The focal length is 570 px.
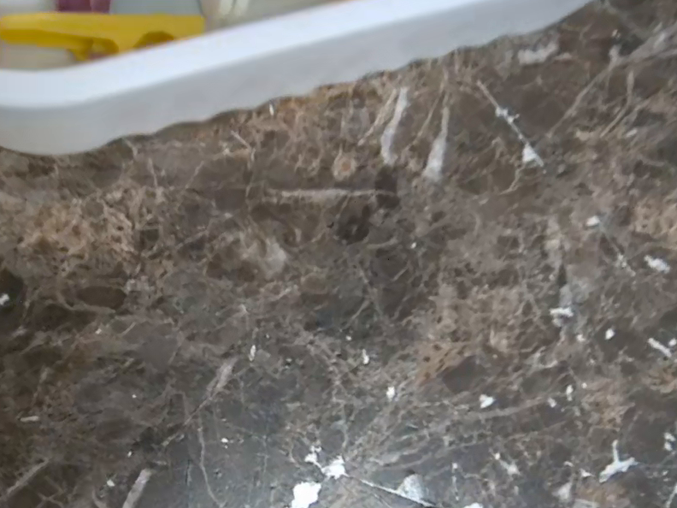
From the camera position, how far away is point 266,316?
0.571 feet

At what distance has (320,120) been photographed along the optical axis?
7.51 inches

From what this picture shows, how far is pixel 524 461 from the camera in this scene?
0.203m

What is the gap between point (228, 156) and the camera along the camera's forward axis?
17.6 centimetres

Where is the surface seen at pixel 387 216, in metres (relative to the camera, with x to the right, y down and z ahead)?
(0.013, -0.010, 0.195)

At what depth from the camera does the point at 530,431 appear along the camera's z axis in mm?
206

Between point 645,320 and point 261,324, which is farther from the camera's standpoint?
point 645,320

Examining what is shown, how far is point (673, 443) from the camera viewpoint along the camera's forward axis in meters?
0.229

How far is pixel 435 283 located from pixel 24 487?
5.48 inches

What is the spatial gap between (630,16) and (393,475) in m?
0.172

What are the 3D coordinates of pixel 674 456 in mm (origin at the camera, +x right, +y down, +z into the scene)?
(112, 68, 228)

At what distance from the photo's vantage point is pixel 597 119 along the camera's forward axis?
0.766 feet

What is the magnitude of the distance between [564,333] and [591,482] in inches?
1.89

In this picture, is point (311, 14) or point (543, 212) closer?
point (311, 14)

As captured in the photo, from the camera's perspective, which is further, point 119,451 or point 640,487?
point 640,487

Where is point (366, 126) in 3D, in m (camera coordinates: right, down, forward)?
(0.006, -0.036, 0.197)

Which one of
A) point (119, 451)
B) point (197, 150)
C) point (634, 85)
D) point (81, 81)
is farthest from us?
point (634, 85)

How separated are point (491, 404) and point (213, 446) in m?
0.093

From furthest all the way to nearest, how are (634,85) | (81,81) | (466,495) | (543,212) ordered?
(634,85)
(543,212)
(466,495)
(81,81)

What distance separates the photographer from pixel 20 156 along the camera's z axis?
0.151m

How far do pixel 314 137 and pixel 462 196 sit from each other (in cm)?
5.3

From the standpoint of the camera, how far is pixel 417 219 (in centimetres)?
20.0

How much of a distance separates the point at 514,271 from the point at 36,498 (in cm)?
16.5
